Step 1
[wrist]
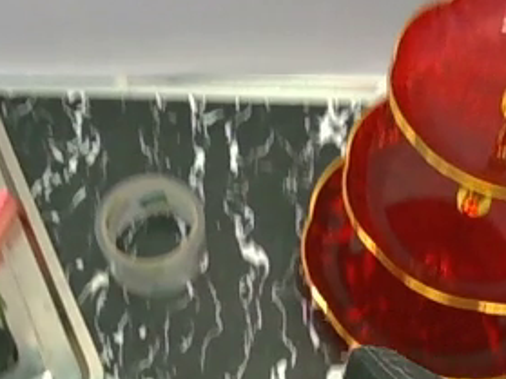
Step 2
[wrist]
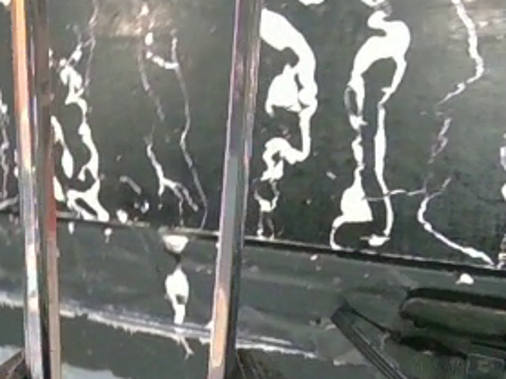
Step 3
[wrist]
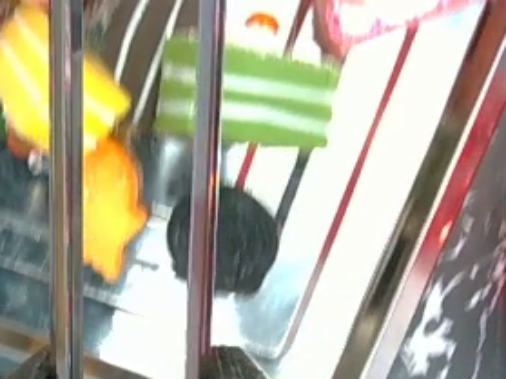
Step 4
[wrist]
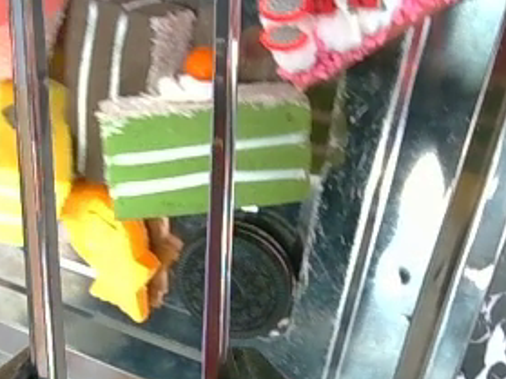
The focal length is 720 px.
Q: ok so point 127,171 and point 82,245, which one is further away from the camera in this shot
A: Point 82,245, by depth.
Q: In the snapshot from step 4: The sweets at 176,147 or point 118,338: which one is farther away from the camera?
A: Point 118,338, I'd say.
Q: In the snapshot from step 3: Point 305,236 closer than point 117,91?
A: No.
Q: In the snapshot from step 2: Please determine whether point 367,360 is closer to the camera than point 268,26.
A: No.
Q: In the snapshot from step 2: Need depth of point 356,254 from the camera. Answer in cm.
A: 35.1 cm or so.
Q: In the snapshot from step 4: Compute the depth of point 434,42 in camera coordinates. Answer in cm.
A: Point 434,42 sits about 22.9 cm away.
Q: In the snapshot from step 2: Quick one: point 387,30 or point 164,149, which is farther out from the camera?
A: It would be point 164,149.
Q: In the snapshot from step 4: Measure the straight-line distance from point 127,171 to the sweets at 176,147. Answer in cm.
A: Around 1.7 cm, point to point.
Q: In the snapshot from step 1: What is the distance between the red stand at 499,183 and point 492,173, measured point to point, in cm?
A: That's roughly 1.1 cm.
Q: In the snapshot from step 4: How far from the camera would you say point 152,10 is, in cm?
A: That's 23.7 cm.
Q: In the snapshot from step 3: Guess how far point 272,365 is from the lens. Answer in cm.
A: Close to 31.1 cm.
